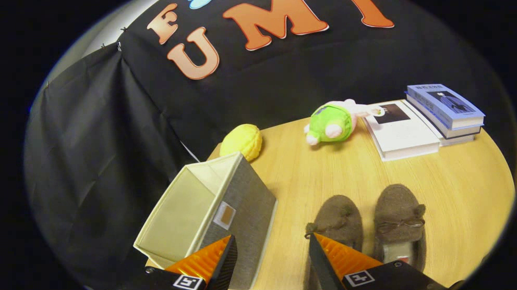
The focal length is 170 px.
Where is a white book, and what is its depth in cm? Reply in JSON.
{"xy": [404, 138], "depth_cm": 31.3}
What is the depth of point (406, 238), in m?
0.145
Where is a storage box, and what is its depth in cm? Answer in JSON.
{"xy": [216, 203], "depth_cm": 22.5}
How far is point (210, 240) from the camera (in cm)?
19.2
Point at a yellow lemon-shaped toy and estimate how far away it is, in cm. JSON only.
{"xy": [242, 140], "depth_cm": 54.2}
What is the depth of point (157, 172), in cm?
87.8
